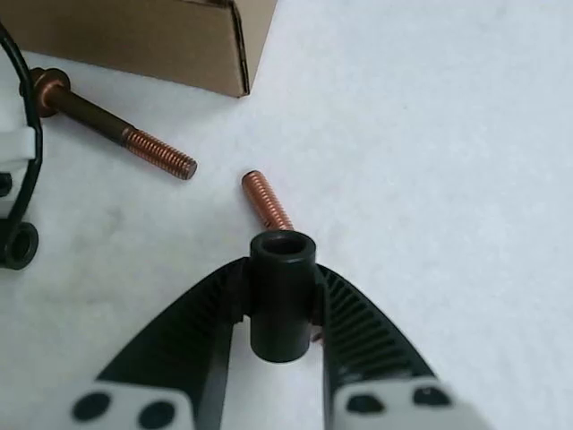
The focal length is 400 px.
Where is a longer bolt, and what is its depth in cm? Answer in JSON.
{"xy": [117, 124], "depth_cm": 15.7}
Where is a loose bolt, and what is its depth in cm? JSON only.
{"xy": [266, 199], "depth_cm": 15.5}
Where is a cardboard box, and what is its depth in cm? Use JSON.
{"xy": [178, 39], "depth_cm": 14.4}
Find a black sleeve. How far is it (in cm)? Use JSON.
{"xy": [282, 305], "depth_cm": 12.1}
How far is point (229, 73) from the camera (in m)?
0.16
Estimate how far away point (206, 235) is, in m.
0.16
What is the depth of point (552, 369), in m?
0.15
